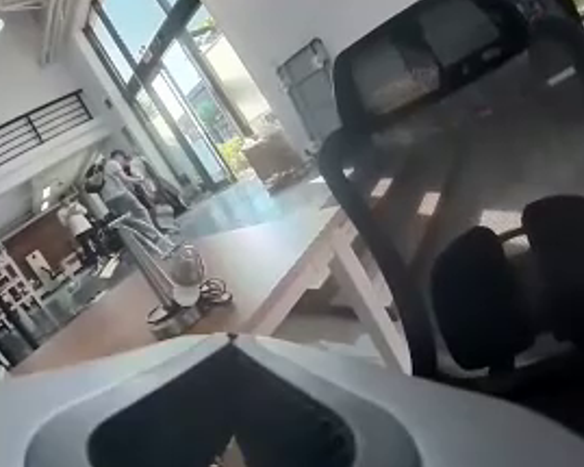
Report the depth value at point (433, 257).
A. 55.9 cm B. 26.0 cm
A
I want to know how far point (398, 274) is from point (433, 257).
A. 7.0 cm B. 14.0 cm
A
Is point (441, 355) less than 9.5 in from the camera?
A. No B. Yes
A
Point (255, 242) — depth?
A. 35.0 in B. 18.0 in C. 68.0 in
A
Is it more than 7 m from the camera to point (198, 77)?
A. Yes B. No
B
